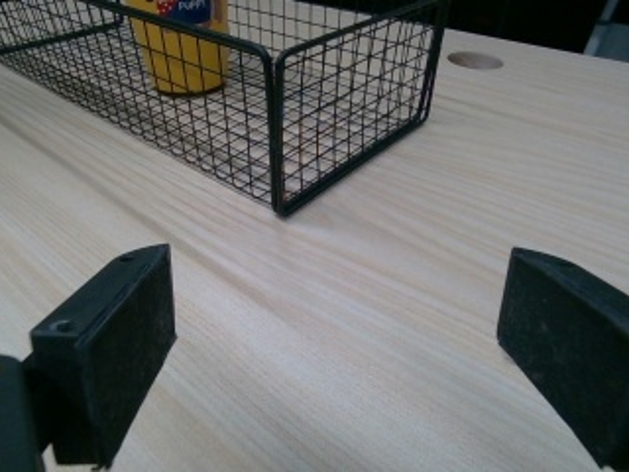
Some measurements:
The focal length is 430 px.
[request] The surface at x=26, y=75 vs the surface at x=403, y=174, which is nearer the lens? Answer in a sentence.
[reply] In the depth comparison of the surface at x=26, y=75 and the surface at x=403, y=174, the closer one is the surface at x=403, y=174.
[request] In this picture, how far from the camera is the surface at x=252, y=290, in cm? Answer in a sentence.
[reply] The distance from the camera to the surface at x=252, y=290 is 17.3 centimetres.
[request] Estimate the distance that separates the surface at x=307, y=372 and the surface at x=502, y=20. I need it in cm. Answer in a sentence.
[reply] The segment joining the surface at x=307, y=372 and the surface at x=502, y=20 has a length of 165.4 centimetres.
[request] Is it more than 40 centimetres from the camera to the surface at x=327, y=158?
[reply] no
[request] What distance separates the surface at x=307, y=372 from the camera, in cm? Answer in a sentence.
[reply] From the lens, the surface at x=307, y=372 is about 14.6 centimetres away.
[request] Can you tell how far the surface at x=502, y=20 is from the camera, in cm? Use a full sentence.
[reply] The distance from the camera to the surface at x=502, y=20 comes out to 146.3 centimetres.
